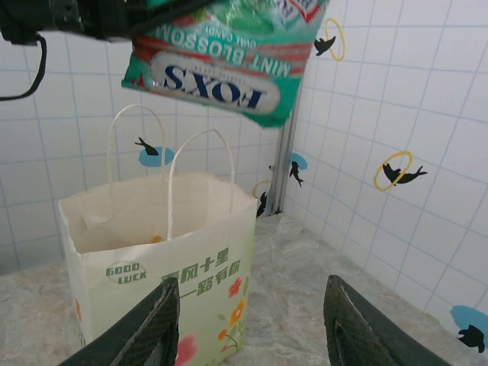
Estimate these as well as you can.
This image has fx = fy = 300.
Estimate the position of the green packet with respect to the gripper's fingertips: three numbers x, y, z in meters, camera axes x right, y down, z forward.
(-0.011, -0.123, 0.109)
